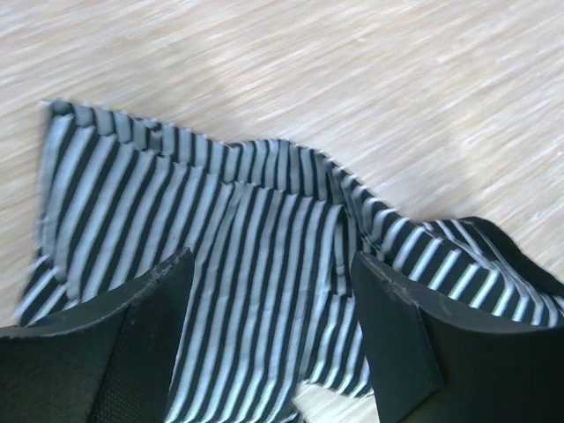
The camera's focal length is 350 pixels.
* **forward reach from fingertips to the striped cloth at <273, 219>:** 6.2 cm
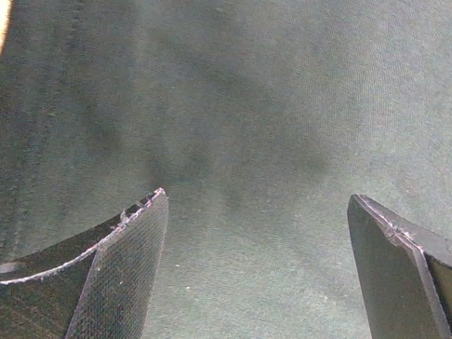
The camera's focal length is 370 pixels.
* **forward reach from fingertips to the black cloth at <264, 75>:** 3.9 cm
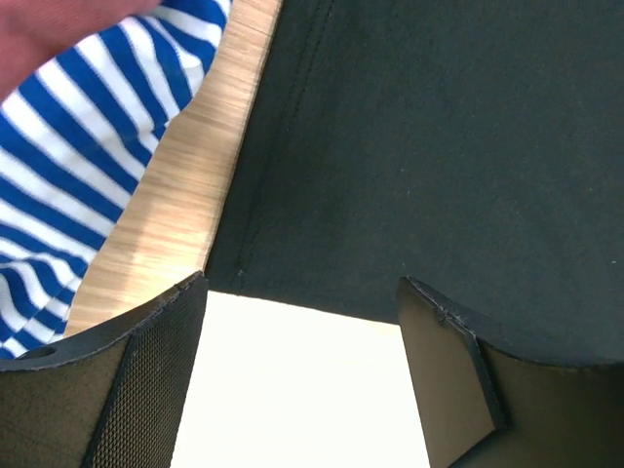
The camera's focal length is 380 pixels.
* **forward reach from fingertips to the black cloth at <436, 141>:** 9.0 cm
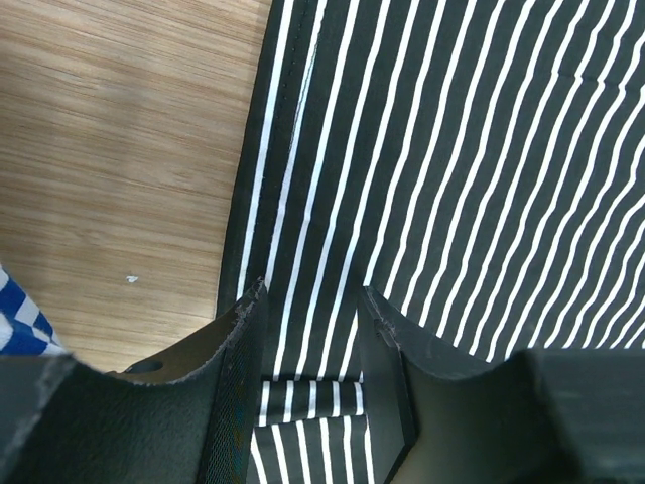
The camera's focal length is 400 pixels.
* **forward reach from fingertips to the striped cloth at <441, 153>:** 3.7 cm
